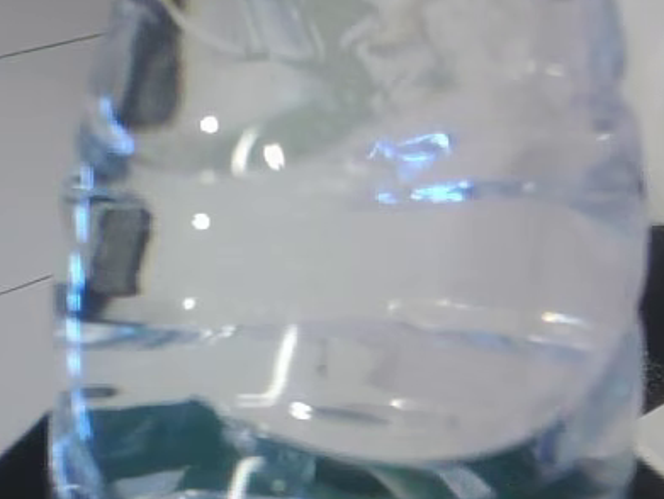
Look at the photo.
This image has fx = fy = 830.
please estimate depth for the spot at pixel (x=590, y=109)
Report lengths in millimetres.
449

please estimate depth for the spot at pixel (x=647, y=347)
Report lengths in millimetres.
395

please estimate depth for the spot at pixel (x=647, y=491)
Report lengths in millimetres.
84

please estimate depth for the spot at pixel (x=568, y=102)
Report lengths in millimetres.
456

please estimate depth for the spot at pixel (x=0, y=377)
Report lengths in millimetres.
1043

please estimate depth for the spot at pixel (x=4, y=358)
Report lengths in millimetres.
1047

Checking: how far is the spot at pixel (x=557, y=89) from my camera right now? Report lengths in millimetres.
458

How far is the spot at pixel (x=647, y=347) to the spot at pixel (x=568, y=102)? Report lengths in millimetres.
139

